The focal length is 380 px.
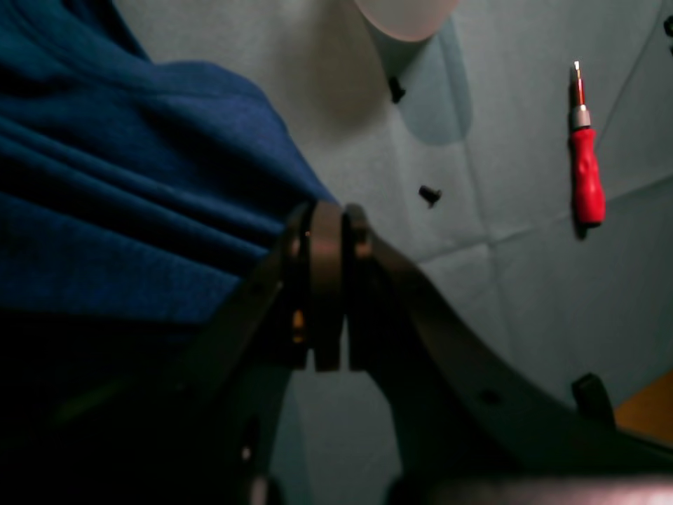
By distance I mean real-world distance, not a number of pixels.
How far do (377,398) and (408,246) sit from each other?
9.9 centimetres

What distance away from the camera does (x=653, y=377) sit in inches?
14.08

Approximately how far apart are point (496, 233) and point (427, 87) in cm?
12.0

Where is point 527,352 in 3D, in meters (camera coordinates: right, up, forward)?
(0.147, -0.077, 0.294)

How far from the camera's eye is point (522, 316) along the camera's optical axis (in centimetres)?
29.5

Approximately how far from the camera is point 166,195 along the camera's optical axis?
17.5 centimetres

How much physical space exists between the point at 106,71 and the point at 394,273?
172 mm

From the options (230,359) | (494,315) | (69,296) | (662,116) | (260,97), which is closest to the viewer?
(230,359)

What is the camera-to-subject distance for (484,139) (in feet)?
0.970

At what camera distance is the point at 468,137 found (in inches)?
11.38

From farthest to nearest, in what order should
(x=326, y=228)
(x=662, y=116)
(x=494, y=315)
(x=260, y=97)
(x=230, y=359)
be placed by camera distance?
(x=662, y=116) > (x=494, y=315) > (x=260, y=97) > (x=326, y=228) > (x=230, y=359)

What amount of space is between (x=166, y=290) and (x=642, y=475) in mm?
168

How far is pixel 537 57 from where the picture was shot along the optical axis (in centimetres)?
32.8

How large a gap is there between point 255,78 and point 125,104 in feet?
0.256

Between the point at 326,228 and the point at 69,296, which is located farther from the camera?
the point at 69,296

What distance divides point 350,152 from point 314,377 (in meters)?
0.141

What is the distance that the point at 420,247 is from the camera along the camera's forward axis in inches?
10.32

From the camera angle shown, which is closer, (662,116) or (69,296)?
(69,296)

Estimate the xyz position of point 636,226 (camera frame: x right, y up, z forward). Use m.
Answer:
(0.288, 0.025, 0.365)

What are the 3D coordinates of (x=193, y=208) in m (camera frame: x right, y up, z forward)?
(-0.066, 0.020, 0.178)

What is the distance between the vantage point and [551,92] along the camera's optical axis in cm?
33.1

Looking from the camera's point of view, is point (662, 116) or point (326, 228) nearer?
point (326, 228)

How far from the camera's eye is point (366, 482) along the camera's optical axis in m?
0.229
